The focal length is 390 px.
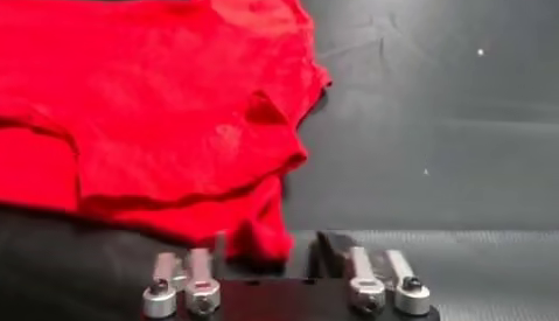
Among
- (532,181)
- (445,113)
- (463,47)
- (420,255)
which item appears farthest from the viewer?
(463,47)

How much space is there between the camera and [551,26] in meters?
0.528

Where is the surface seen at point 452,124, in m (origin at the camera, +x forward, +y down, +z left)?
(0.371, -0.034, -0.162)

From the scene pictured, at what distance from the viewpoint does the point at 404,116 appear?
0.379 meters

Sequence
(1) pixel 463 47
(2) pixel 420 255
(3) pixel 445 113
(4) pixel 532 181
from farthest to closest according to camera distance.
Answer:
(1) pixel 463 47
(3) pixel 445 113
(4) pixel 532 181
(2) pixel 420 255

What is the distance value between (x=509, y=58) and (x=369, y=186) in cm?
28.8

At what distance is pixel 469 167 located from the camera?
32.8 centimetres

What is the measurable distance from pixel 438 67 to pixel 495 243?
242 millimetres

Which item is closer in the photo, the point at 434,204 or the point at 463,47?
the point at 434,204

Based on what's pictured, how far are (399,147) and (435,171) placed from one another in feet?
0.120

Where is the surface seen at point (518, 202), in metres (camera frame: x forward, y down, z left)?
(0.301, 0.032, -0.180)

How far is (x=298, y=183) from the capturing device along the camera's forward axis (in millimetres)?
309

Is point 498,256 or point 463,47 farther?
point 463,47

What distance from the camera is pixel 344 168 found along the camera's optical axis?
1.062 ft

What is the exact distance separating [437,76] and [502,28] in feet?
0.565

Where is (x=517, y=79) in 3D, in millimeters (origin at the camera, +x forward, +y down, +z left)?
(430, -88, -258)

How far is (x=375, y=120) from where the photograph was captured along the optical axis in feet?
1.221

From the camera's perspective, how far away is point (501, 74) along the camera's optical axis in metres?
0.438

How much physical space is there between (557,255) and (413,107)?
17.6 centimetres

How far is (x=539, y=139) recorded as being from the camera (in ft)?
1.170

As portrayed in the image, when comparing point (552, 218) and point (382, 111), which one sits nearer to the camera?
point (552, 218)

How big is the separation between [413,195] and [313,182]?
77mm

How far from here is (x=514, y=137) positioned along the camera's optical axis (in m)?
0.358
